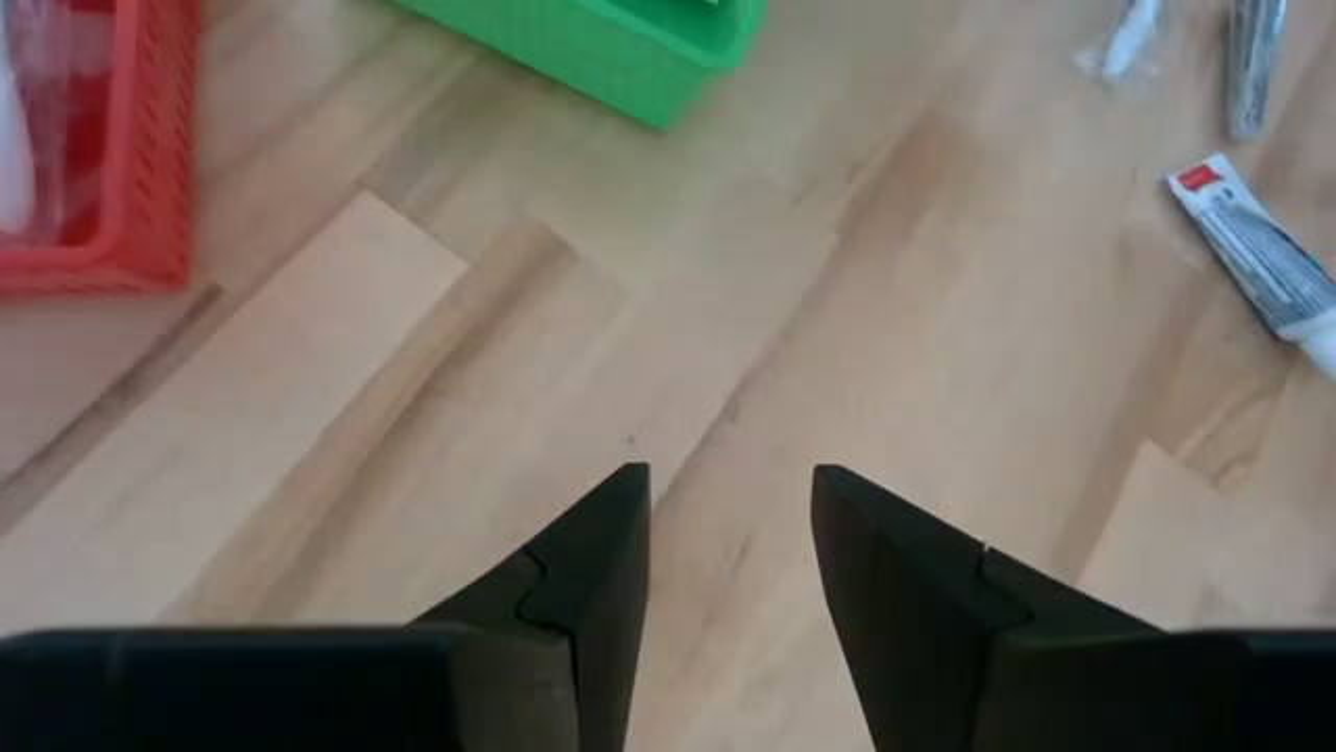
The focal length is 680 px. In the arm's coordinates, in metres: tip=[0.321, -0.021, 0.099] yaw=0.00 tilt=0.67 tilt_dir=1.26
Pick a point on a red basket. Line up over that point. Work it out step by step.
Red basket: pixel (122, 251)
Spot straight below the gripper: (628, 537)
Offset right in the picture ≈ -0.126 m
Offset up in the picture ≈ 0.059 m
Picture right, in the arm's axes = (cos(yaw), sin(yaw)) = (cos(0.00), sin(0.00)) = (1.000, 0.000)
Picture up, in the arm's axes = (-sin(yaw), cos(yaw)) = (0.000, 1.000)
Move = offset right × picture right + offset up × picture up = -0.126 × (1.000, 0.000) + 0.059 × (0.000, 1.000) = (-0.126, 0.059) m
Target = tip + move = (0.321, -0.021) + (-0.126, 0.059) = (0.195, 0.038) m
Length of the move = √((-0.126)² + 0.059²) = 0.139 m
Lined up before the move (within 0.02 m)? 0.139 ≥ 0.02, so no
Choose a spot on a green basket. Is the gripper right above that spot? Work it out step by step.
Green basket: pixel (633, 51)
Spot straight below the gripper: (628, 537)
Offset right in the picture ≈ -0.011 m
Offset up in the picture ≈ 0.130 m
Picture right, in the arm's axes = (cos(yaw), sin(yaw)) = (cos(0.00), sin(0.00)) = (1.000, 0.000)
Picture up, in the arm's axes = (-sin(yaw), cos(yaw)) = (0.000, 1.000)
Move = offset right × picture right + offset up × picture up = -0.011 × (1.000, 0.000) + 0.130 × (0.000, 1.000) = (-0.011, 0.130) m
Target = tip + move = (0.321, -0.021) + (-0.011, 0.130) = (0.310, 0.109) m
Length of the move = √((-0.011)² + 0.130²) = 0.130 m
Lined up (within 0.02 m)? 0.130 ≥ 0.02, so no
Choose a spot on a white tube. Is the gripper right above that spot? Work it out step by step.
White tube: pixel (1286, 285)
Spot straight below the gripper: (628, 537)
Offset right in the picture ≈ 0.256 m
Offset up in the picture ≈ 0.099 m
Picture right, in the arm's axes = (cos(yaw), sin(yaw)) = (cos(0.00), sin(0.00)) = (1.000, 0.000)
Picture up, in the arm's axes = (-sin(yaw), cos(yaw)) = (0.000, 1.000)
Move = offset right × picture right + offset up × picture up = 0.256 × (1.000, 0.000) + 0.099 × (0.000, 1.000) = (0.256, 0.099) m
Target = tip + move = (0.321, -0.021) + (0.256, 0.099) = (0.577, 0.078) m
Length of the move = √(0.256² + 0.099²) = 0.274 m
Lined up (within 0.02 m)? 0.274 ≥ 0.02, so no
